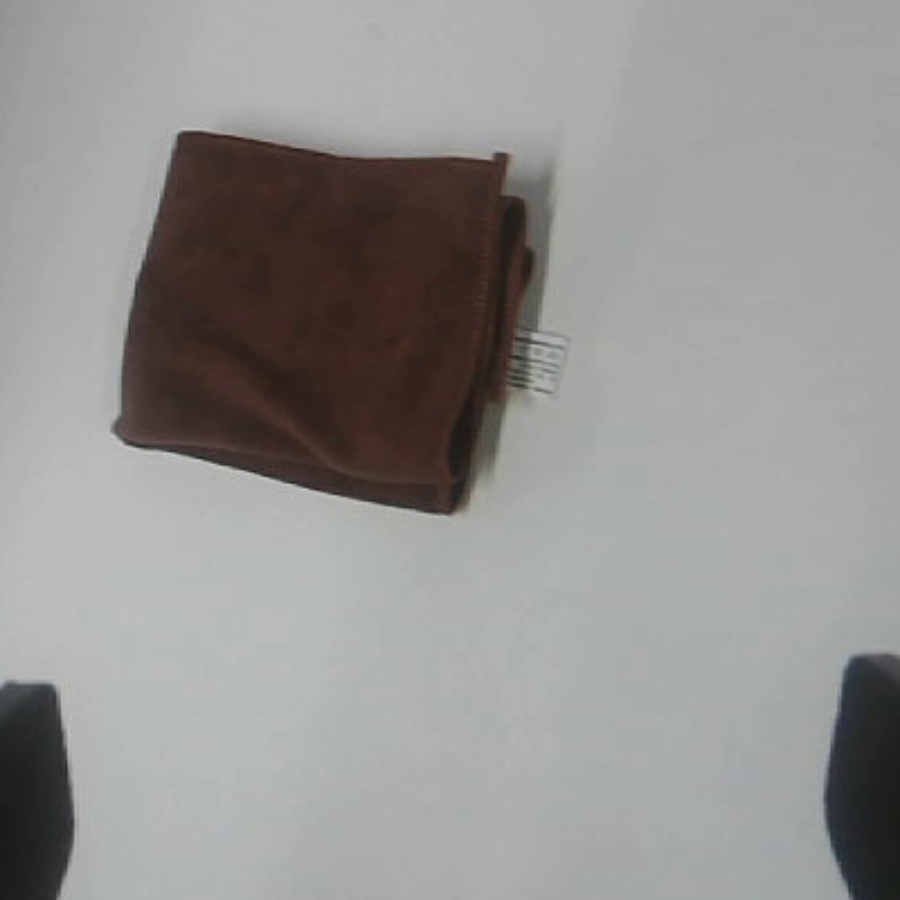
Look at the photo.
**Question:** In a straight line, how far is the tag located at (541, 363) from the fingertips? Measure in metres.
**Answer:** 0.326

